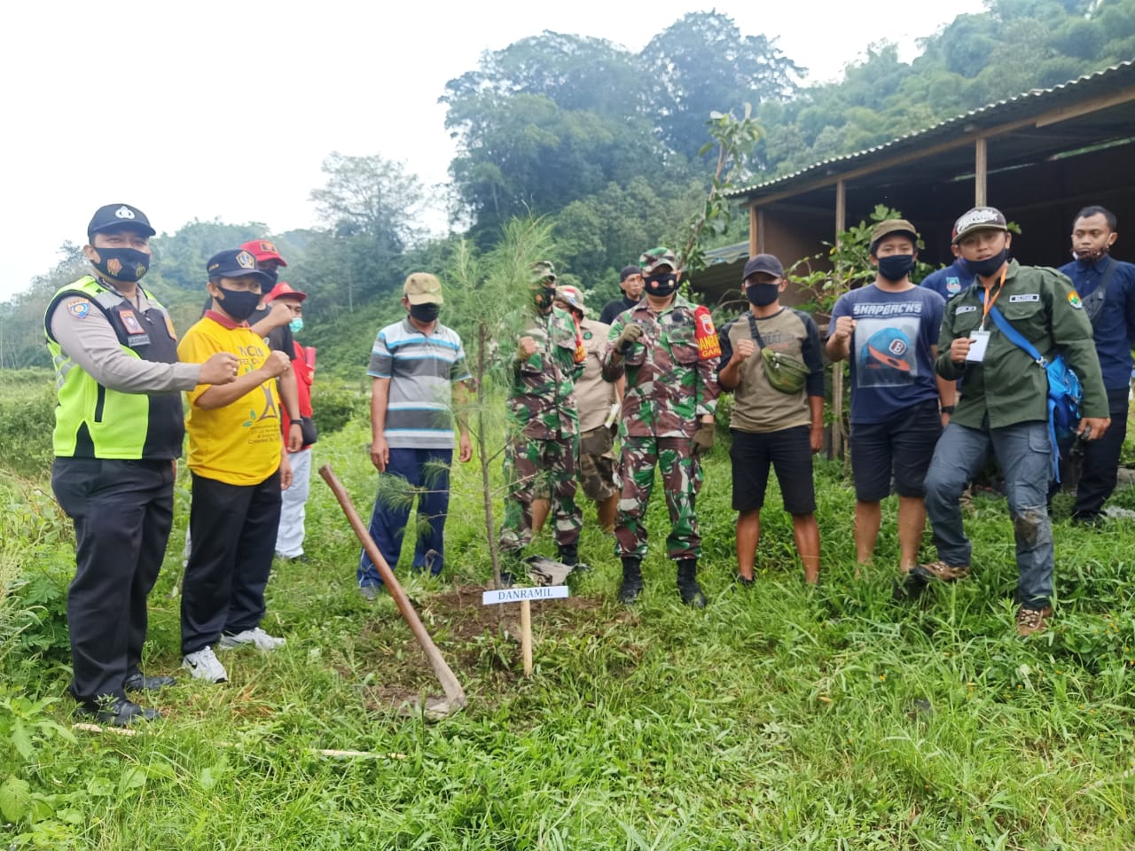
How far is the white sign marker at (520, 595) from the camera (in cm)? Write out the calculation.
Edges: (482, 598), (568, 591)
True size across the line of sight ≈ 36.4 cm
Size in pixels = √((568 - 482)² + (598 - 591)²) = 86 px
Focal length ≈ 690 px
Distance = focal length × true size / size in pixels = 690 × 36.4 / 86 = 292.0 cm
